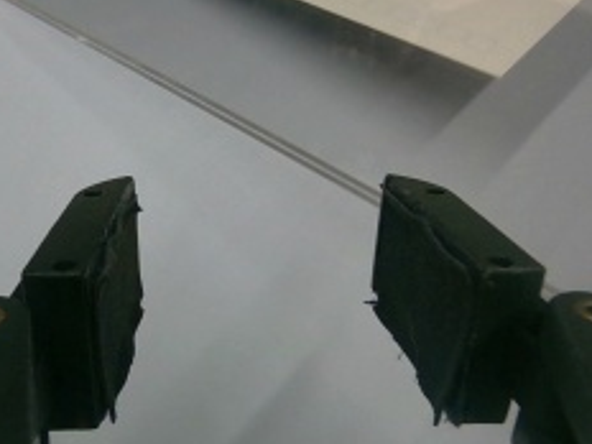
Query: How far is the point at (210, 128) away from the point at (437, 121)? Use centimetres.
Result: 8.6
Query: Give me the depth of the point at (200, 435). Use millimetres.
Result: 137
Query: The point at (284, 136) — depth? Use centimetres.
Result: 20.6
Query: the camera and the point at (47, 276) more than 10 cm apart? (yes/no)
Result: no
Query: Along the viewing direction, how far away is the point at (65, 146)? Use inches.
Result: 7.5
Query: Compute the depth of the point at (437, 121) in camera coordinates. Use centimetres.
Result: 22.0
